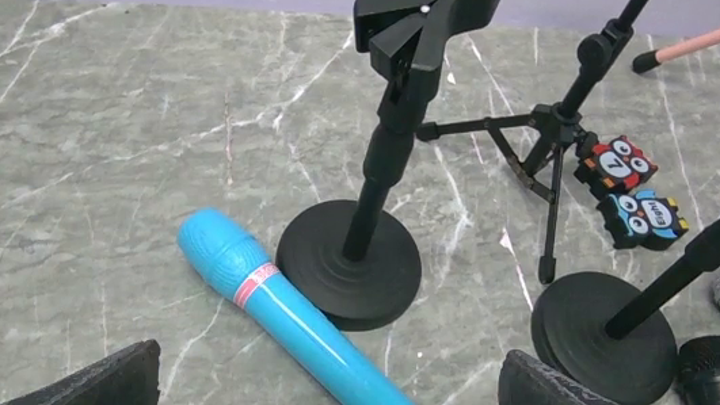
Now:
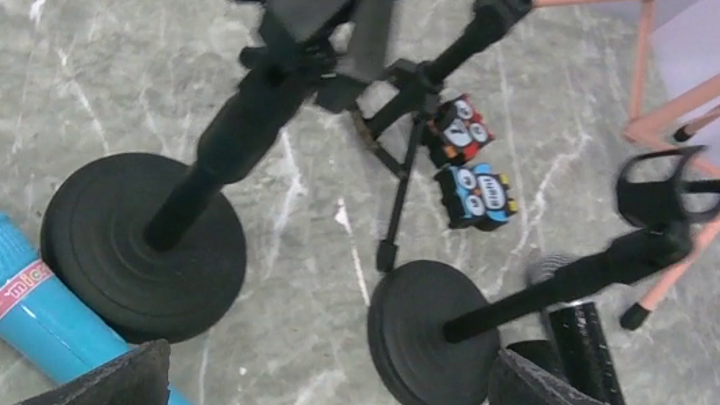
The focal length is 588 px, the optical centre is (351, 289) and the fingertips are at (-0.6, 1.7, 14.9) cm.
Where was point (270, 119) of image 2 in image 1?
[399, 128]
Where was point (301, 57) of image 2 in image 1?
[401, 73]
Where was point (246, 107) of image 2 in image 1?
[385, 125]
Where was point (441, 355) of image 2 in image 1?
[604, 349]
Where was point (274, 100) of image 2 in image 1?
[398, 113]
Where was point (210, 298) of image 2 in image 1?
[391, 296]
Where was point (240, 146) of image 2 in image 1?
[387, 155]
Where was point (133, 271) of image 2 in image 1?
[335, 275]
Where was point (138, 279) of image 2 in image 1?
[339, 281]
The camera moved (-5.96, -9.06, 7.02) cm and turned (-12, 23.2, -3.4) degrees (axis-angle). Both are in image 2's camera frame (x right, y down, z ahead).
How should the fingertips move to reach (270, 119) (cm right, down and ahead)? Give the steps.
Match in image 1: (399, 128)
Lens distortion: small
Without the rotation = (399, 128) rotated by (12, -23.2, 3.4) degrees = (162, -32)
Parallax in y = -32 - 119 = -151 px
Pixels from centre = -32 - 289 = -321 px
Depth = (focal length × move down - pixels from centre × move ahead) / parallax = (588 × (-9.06) - (-321) × 7.02) / (-151) = (-5327.28 - (-2253.42)) / (-151) = -3073.86 / (-151) = 20.4 cm
Right of the camera = (x - centre x) × depth / focal length = (270 - 351) × 20.4 / 588 = -2.8 cm
Down from the camera = (y - centre y) × depth / focal length = (119 - 289) × 20.4 / 588 = -5.9 cm
Offset = (right, down, depth) - fingertips = (-2.8, -5.9, 20.4) - (-0.6, 1.7, 14.9) = (-2.2, -7.6, 5.5) cm
Would the fingertips close on that exact spot? no
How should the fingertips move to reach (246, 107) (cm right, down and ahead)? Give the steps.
Match in image 1: (385, 125)
Lens distortion: small
Without the rotation = (385, 125) rotated by (12, -23.2, 3.4) degrees = (145, -40)
Parallax in y = -40 - 107 = -147 px
Pixels from centre = -40 - 289 = -329 px
Depth = (focal length × move down - pixels from centre × move ahead) / parallax = (588 × (-9.06) - (-329) × 7.02) / (-147) = (-5327.28 - (-2309.58)) / (-147) = -3017.7 / (-147) = 20.5 cm
Right of the camera = (x - centre x) × depth / focal length = (246 - 351) × 20.5 / 588 = -3.7 cm
Down from the camera = (y - centre y) × depth / focal length = (107 - 289) × 20.5 / 588 = -6.3 cm
Offset = (right, down, depth) - fingertips = (-3.7, -6.3, 20.5) - (-0.6, 1.7, 14.9) = (-3.1, -8.0, 5.6) cm
Would the fingertips close on that exact spot? no
